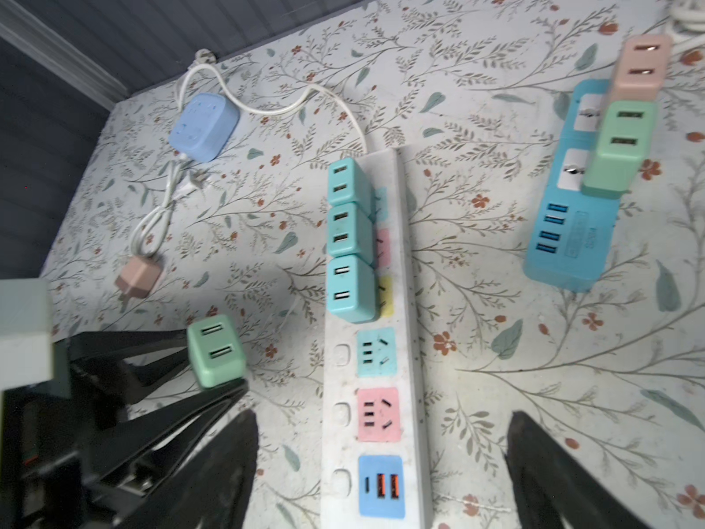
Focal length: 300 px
(1) How far does the hand have to reach forward to get level with the white power strip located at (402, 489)? Round it. Use a full sentence.
Solution: In the gripper's forward direction, the gap from the tips to the white power strip measures 5 centimetres.
(2) Would the hand remain short of the green plug located at (623, 146) following a 23 centimetres forward move along its axis?
Solution: no
(3) In this wrist-cam shot, should you move up or down to point straight at the white power strip? Use a full sentence.
Solution: For the jaws to point directly at the white power strip, the camera frame direction is down.
(4) The green plug located at (623, 146): does the gripper go up or down in its camera picture to point straight at it? Use a full sentence.
Solution: In the camera picture, the jaws need to travel toward the green plug located at (623, 146) by going up.
